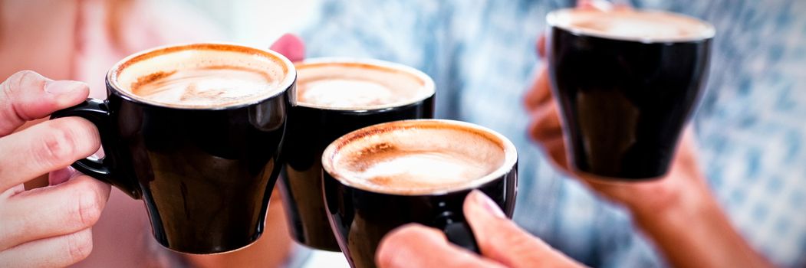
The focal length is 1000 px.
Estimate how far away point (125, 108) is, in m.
0.421
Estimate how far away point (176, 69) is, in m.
0.493
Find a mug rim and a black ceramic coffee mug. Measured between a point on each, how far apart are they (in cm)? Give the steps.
Mug rim: pixel (428, 124), depth ≈ 47.5 cm
Black ceramic coffee mug: pixel (195, 140), depth ≈ 41.7 cm
Gap across the image ≈ 9.9 cm
Depth gap = 47.5 - 41.7 = 5.8 cm
Distance = √(gap across the image² + depth gap²) = √(9.9² + 5.8²) = 11.5 cm
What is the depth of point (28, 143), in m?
0.428
